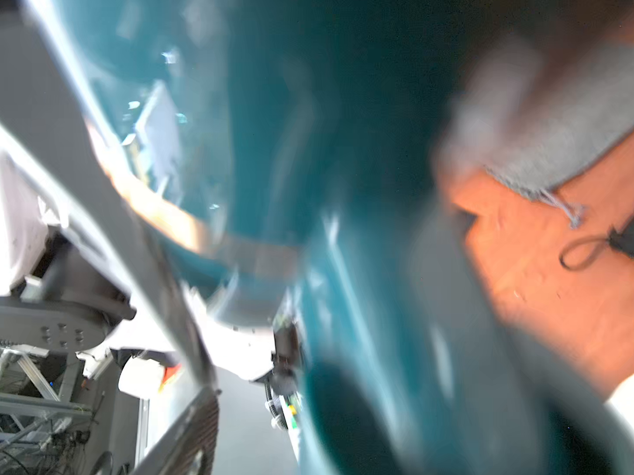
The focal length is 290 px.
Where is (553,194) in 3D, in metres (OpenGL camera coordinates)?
(0.312, 0.053, -0.396)

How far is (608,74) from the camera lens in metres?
0.42

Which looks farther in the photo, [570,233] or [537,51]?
[570,233]

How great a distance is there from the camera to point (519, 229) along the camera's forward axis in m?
0.40

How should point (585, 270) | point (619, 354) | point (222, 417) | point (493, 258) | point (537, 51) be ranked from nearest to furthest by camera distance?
1. point (537, 51)
2. point (619, 354)
3. point (585, 270)
4. point (493, 258)
5. point (222, 417)

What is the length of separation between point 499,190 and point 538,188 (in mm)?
47

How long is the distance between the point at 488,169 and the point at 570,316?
0.731 ft

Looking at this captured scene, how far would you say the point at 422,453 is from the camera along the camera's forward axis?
6.5 cm

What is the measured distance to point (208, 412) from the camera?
0.08m

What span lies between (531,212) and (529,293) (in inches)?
4.22

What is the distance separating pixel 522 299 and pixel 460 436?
1.237ft

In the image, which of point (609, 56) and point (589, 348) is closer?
point (589, 348)

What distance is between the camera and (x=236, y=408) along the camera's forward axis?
1.920 feet

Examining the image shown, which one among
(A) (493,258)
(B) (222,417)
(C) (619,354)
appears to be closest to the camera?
(C) (619,354)

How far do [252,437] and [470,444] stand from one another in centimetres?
57.2

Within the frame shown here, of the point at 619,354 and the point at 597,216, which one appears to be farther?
the point at 597,216

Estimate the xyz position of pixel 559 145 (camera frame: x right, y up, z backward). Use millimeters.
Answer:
(337, 120, -416)

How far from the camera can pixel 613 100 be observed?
0.40 m

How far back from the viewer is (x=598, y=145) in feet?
1.27

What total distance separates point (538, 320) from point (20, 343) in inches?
21.29

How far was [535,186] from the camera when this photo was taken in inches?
16.22

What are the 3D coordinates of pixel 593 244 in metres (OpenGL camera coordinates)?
(0.322, -0.007, -0.350)

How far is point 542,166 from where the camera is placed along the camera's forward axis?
0.42 metres
